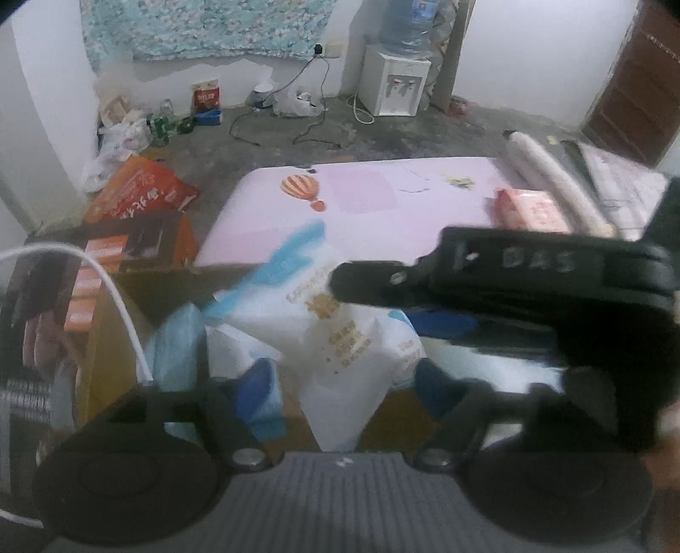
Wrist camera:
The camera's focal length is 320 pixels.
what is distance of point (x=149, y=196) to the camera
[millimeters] The depth is 963 mm.
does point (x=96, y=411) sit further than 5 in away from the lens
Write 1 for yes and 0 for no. 1
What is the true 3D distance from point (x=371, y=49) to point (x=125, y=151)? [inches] roughly 49.7 in
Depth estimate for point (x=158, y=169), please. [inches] Approximately 41.0 in.
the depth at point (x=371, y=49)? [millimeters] Close to 1251 mm.
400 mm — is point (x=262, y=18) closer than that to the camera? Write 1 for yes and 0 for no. 0
